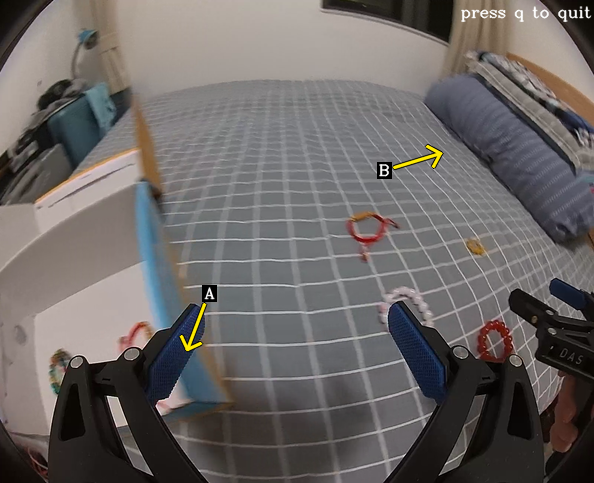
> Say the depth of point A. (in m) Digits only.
0.083
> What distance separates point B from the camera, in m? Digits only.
0.585
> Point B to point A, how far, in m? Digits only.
0.785
